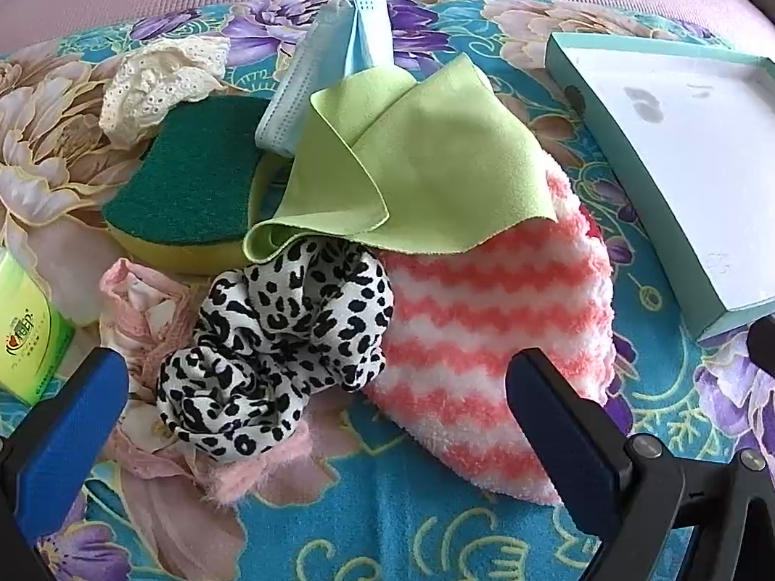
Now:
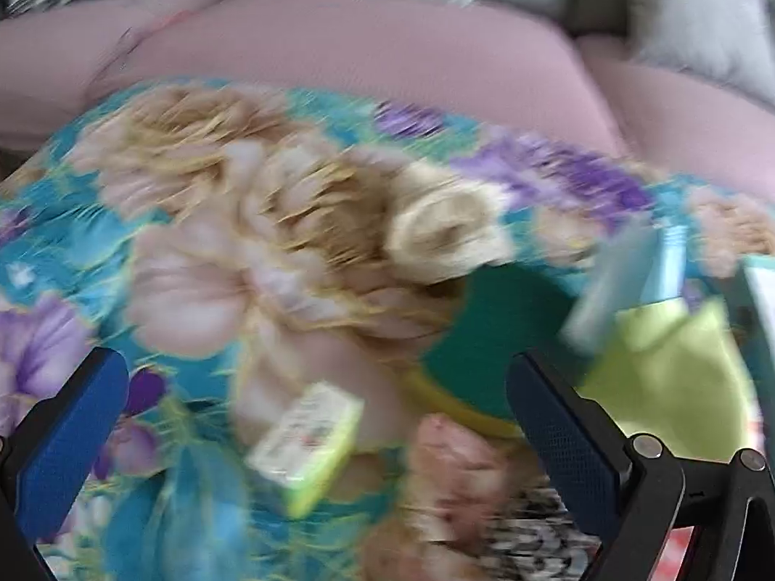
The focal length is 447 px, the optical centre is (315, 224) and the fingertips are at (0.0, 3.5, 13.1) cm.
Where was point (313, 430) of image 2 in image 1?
out of view
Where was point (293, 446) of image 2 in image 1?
out of view
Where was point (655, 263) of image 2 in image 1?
[354, 34]
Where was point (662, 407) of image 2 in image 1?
[397, 186]
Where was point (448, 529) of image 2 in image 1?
[138, 380]
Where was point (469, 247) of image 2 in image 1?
[157, 93]
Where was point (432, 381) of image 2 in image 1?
[111, 226]
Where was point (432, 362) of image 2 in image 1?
[110, 208]
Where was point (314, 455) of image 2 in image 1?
out of view
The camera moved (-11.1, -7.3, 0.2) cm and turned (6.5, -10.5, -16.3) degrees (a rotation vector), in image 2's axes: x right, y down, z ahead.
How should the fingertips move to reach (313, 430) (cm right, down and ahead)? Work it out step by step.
In image 1: out of view, so can't triangulate
Estimated depth ≈ 15.7 cm
Right of the camera ≈ -0.1 cm
Down from the camera ≈ 7.8 cm
From the fingertips = (right, down, depth) − fingertips = (-0.1, 7.8, 15.7) − (0.0, 3.5, 13.1) = (-0.1, 4.3, 2.6) cm
Between the fingers? no
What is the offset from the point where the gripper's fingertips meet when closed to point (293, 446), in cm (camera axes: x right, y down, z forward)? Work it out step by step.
In image 1: out of view, so can't triangulate
Estimated depth ≈ 15.1 cm
Right of the camera ≈ -0.8 cm
Down from the camera ≈ 8.2 cm
From the fingertips = (right, down, depth) − fingertips = (-0.8, 8.2, 15.1) − (0.0, 3.5, 13.1) = (-0.8, 4.7, 2.0) cm
Between the fingers? no
